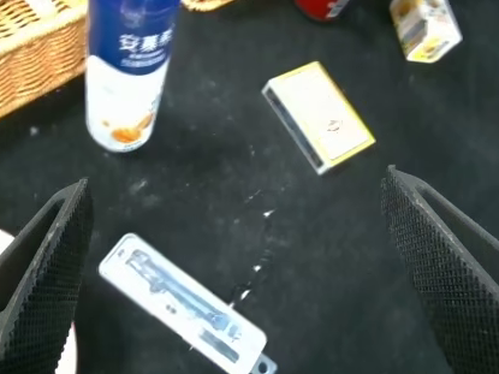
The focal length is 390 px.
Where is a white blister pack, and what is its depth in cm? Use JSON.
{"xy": [162, 290], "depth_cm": 26.8}
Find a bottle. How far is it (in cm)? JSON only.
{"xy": [134, 10], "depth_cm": 17.8}
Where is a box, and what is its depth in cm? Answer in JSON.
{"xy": [420, 9], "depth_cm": 41.6}
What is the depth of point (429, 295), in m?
0.098
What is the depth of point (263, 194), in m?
0.328
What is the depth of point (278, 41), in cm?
39.6
